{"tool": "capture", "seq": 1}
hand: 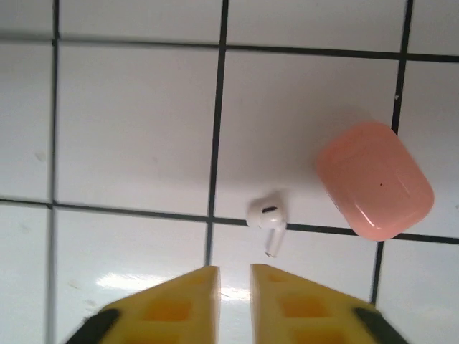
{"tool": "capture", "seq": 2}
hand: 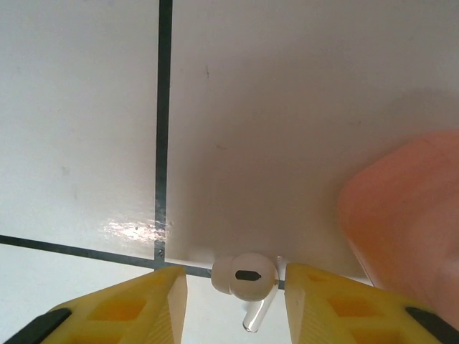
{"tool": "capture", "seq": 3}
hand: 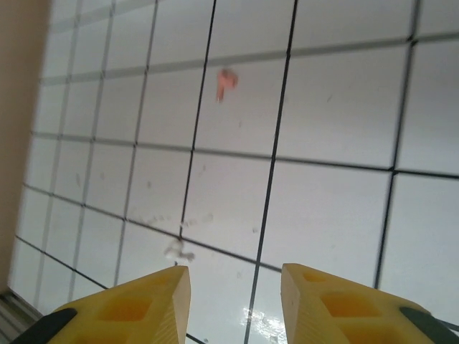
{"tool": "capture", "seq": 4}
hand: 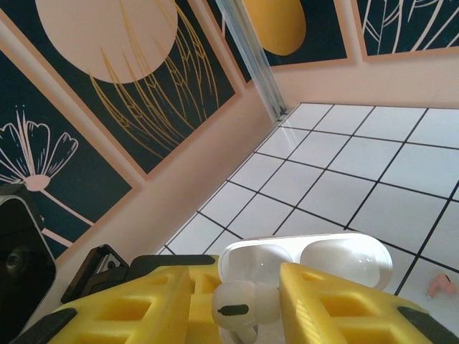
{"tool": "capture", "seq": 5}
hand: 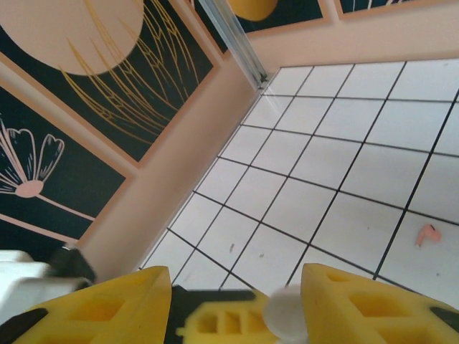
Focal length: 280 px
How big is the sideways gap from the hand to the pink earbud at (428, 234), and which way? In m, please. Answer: 0.245m to the right.
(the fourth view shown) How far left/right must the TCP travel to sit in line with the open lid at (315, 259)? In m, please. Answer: 0.029m to the right.
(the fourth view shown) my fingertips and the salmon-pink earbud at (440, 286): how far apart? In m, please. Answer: 0.342m.
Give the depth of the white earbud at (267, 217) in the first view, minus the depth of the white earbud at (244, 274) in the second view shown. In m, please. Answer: 0.067m.
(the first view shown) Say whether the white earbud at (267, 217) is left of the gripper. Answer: No.
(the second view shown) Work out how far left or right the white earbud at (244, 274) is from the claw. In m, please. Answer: 0.003m to the right.
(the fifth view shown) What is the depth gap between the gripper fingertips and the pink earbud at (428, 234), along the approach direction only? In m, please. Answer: 0.212m.
